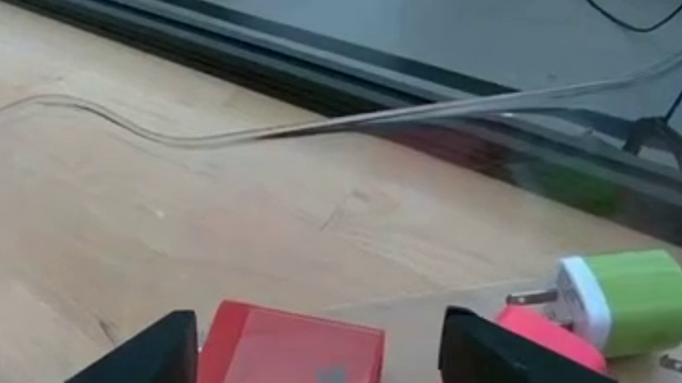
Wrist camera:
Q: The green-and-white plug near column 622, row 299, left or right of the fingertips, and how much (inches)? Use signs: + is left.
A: -3.8
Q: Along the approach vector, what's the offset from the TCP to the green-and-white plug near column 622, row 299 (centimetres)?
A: 6.5
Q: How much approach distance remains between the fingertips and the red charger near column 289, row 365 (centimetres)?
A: 6.5
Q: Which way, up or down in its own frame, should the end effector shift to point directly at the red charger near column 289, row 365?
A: down
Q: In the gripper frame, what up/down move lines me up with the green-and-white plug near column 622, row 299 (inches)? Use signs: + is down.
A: 1.0
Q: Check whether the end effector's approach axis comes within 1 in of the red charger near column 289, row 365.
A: No
